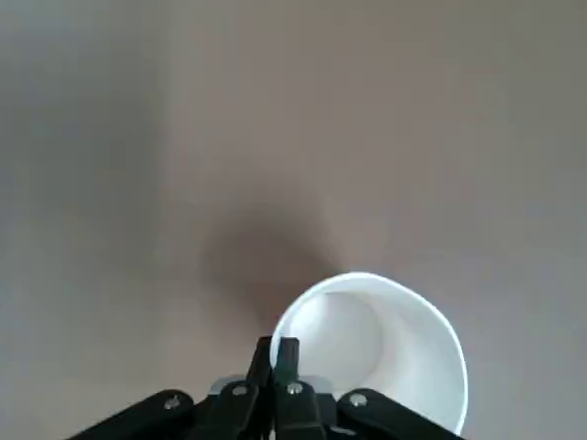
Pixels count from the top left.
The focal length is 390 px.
- Estimate, in the real 3D scene, the distance from pixel 481,8 to pixel 174,16.
A: 7.3 inches
B: 15.3 inches
C: 3.4 inches
D: 32.3 inches
- A
- What's the camera's distance to pixel 87,16?
A: 8.8 inches
B: 13.0 inches
C: 19.0 inches
- A
- Is pixel 148,234 at less than 4 inches from the camera?
A: No
B: Yes
- A
- please estimate depth for pixel 16,326
A: 8.5 inches
B: 4.7 inches
C: 15.4 inches
- A
- Roughly how far is pixel 371,232 from pixel 148,234 in the actual scene?
A: 5.1 inches
B: 8.5 inches
- A
- What's the camera's distance to pixel 174,16?
A: 8.9 inches
B: 5.4 inches
- A
